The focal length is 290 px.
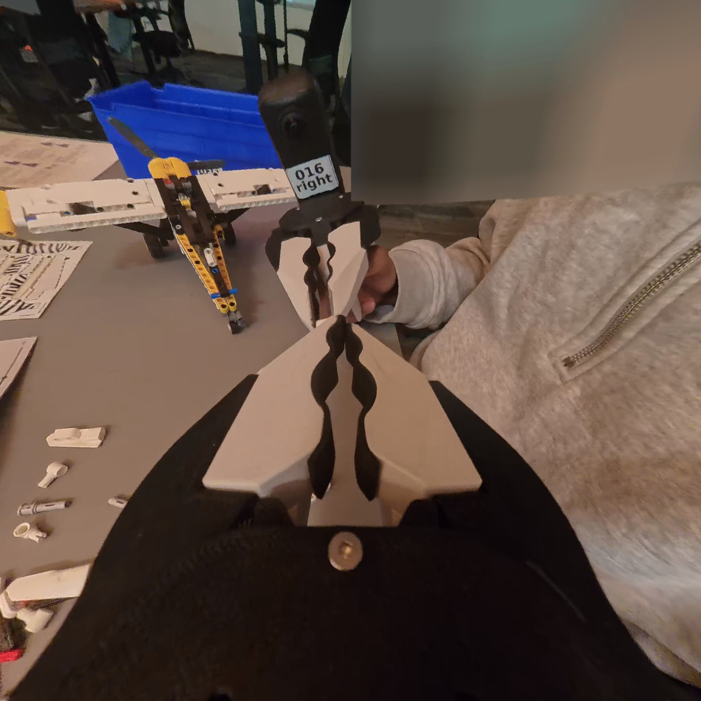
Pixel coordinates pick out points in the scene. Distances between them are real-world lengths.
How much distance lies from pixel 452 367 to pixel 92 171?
663mm

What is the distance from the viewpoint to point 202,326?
1.016ft

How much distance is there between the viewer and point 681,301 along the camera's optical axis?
0.14 metres

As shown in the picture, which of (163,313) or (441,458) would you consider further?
(163,313)

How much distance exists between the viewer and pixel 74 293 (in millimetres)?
319

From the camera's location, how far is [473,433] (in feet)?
0.25

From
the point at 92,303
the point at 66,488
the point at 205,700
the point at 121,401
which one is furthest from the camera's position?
the point at 92,303

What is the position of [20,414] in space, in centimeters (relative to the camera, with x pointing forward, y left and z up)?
(23.0, 25.8, -5.0)

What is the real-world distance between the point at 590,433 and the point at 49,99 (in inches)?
104.47

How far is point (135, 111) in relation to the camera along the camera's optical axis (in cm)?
40.4

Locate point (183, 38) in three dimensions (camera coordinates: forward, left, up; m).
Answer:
(3.004, 1.710, 3.187)

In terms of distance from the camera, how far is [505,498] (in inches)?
2.45

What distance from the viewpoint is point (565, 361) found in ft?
0.66

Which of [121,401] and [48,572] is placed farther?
[121,401]

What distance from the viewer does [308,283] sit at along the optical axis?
19.0cm

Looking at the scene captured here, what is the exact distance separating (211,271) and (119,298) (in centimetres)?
13.0

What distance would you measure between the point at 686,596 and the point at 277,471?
0.586ft
